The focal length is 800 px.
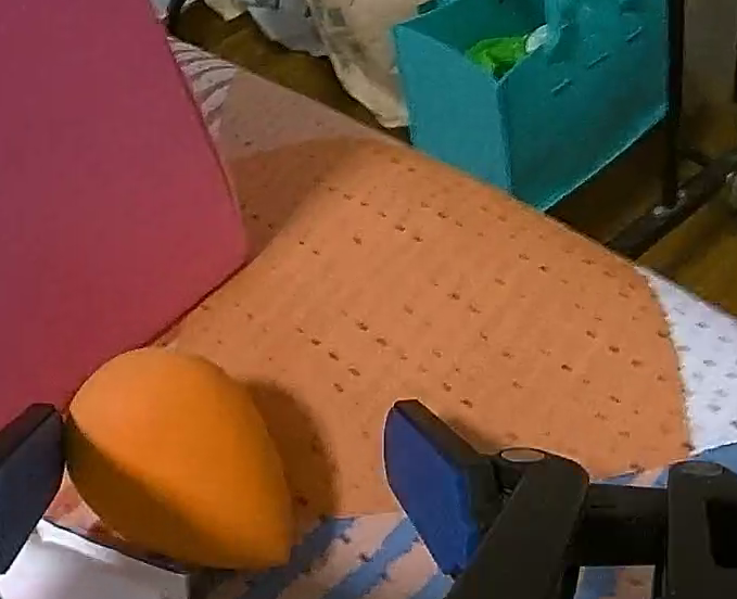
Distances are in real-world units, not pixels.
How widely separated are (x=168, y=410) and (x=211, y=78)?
0.538 feet

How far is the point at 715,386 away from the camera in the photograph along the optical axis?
0.539 feet

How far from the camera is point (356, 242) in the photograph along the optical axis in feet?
0.694

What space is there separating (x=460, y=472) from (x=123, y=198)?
4.14 inches

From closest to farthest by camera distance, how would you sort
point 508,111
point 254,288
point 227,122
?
point 254,288 → point 227,122 → point 508,111

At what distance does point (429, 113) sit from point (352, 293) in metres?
0.683

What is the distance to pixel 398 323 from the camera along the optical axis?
0.631 feet

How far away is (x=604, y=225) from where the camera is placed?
94.2 centimetres

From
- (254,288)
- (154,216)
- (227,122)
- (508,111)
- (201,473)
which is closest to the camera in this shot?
(201,473)

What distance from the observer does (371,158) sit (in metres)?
0.232

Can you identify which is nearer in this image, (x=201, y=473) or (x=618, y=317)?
(x=201, y=473)

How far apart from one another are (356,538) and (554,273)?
7.9cm

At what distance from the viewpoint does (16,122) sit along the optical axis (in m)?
0.148

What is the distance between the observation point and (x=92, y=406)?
0.486ft

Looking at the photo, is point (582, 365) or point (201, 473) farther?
point (582, 365)

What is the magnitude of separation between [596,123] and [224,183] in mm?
720

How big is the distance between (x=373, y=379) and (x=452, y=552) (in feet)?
0.235

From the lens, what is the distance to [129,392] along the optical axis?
0.487ft

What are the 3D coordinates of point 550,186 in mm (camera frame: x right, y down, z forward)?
(197, -118, 850)

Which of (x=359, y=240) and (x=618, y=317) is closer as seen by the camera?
(x=618, y=317)

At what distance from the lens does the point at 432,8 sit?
0.892 meters

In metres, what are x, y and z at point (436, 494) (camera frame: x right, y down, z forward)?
(0.011, 0.030, 0.122)

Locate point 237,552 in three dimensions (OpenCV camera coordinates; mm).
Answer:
(-23, 47, 145)
